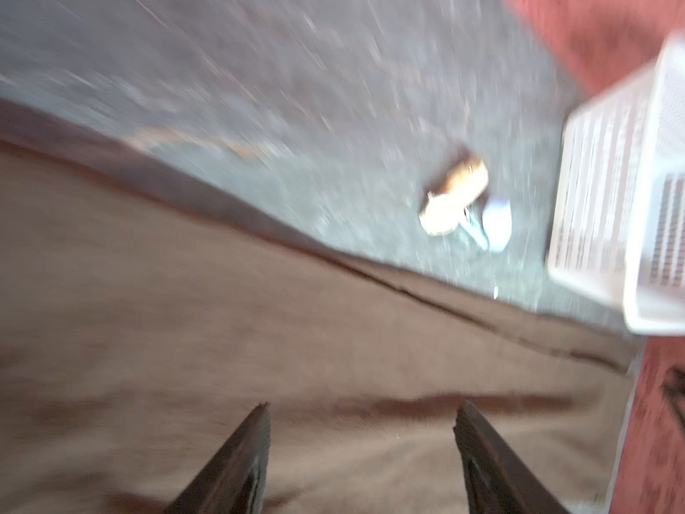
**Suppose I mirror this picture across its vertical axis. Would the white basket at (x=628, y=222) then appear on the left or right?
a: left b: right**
a

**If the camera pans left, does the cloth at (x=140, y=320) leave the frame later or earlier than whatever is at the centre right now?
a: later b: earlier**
a

